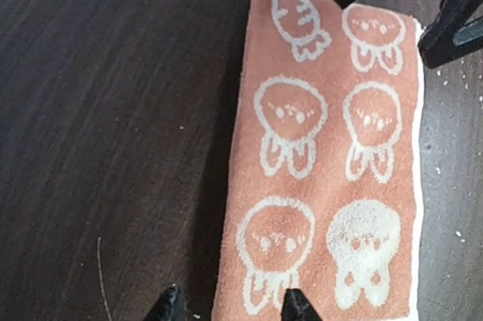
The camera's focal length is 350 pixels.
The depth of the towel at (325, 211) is 19.8 cm.
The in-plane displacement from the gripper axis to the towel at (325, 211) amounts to 5.5 cm to the right and 4.2 cm down.
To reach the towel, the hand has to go right.
